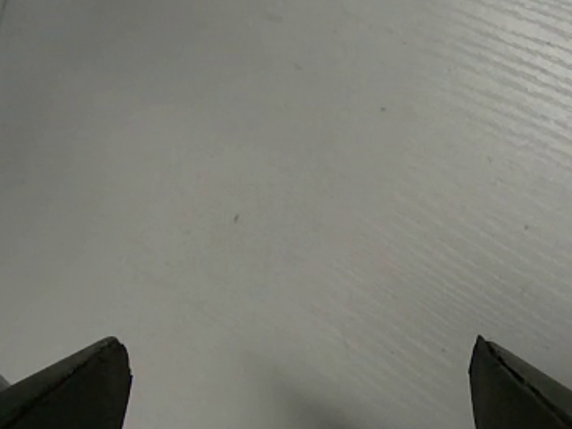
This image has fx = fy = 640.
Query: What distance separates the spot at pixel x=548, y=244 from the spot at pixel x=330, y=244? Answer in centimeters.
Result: 7.7
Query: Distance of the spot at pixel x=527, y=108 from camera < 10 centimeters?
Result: no
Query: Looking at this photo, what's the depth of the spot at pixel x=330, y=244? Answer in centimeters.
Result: 23.5
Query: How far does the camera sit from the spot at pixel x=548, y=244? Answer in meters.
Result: 0.198
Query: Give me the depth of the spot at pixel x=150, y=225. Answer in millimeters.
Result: 276
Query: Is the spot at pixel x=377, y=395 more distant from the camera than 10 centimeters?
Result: yes
